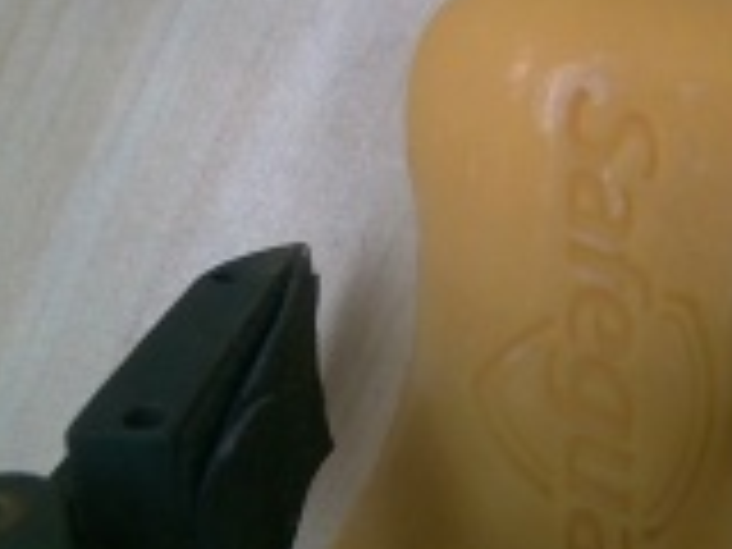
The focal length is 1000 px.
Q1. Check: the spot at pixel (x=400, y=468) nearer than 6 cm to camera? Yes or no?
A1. No

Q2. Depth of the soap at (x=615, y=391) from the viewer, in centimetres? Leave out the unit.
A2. 8.8

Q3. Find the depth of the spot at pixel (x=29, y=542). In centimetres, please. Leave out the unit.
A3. 6.5

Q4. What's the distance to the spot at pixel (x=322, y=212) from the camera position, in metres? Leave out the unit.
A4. 0.127

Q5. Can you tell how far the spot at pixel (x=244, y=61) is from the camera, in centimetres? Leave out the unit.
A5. 12.8

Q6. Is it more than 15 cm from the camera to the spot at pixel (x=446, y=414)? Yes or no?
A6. No

